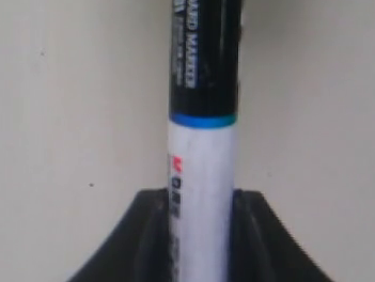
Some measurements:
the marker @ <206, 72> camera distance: 4 inches
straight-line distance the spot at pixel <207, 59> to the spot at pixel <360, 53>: 3 inches
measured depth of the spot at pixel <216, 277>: 4 inches
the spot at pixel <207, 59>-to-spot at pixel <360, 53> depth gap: 2 inches
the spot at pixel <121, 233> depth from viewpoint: 4 inches
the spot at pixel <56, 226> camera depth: 8 inches
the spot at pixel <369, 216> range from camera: 7 inches
